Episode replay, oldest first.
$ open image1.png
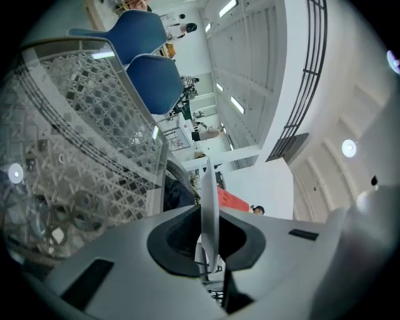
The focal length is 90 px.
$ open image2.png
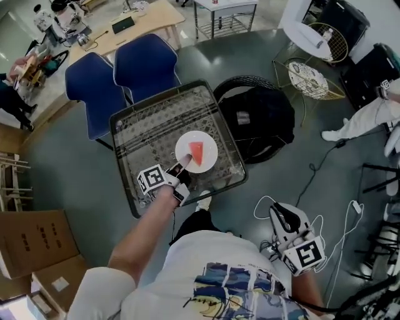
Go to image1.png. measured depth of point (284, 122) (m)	1.7
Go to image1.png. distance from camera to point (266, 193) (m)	2.7
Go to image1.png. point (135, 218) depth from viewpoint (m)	0.2
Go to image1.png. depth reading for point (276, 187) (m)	2.7
